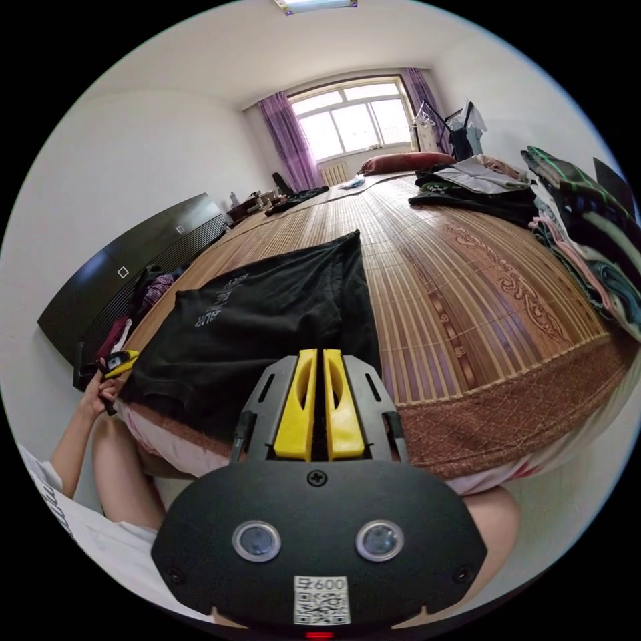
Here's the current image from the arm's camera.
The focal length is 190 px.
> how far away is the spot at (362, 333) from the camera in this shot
approx. 23.0cm
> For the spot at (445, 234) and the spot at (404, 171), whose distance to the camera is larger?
the spot at (404, 171)
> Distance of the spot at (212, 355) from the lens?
approx. 31.6cm
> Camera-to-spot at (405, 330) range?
approx. 21.4cm
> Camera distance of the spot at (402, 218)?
approx. 42.6cm
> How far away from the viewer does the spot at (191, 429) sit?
approx. 23.6cm
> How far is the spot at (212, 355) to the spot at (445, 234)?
approx. 50.3cm
